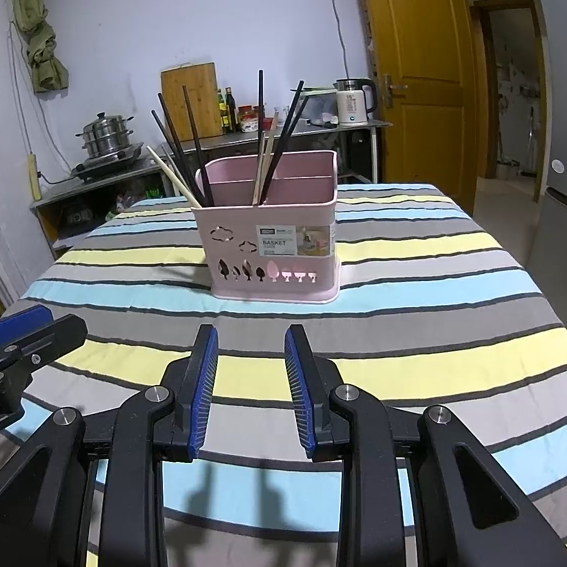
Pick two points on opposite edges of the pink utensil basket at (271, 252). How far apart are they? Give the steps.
True span ≈ 13.8 cm
Edges: (198, 230), (334, 226)
Span in pixels = √((334 - 198)² + (230 - 226)²) = 136 px
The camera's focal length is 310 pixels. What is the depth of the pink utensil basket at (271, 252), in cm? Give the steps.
Distance = focal length · true span / span in pixels = 310 · 13.8 / 136 = 31.5 cm
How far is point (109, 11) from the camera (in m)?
1.242
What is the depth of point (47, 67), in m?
1.235
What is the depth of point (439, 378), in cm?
20.4
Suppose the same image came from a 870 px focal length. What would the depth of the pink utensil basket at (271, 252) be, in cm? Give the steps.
Distance = focal length · true span / span in pixels = 870 · 13.8 / 136 = 88.3 cm
